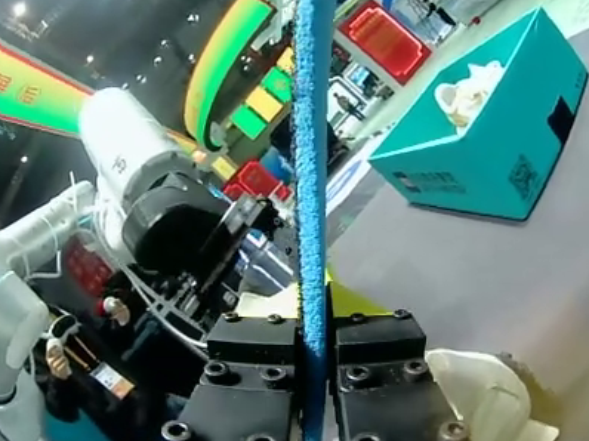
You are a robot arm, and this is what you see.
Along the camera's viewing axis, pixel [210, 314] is 27 cm out.
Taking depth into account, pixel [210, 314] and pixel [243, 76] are 799 cm apart.
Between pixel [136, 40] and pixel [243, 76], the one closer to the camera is pixel [136, 40].
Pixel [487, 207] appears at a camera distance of 36 cm.
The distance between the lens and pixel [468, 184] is 35 cm.
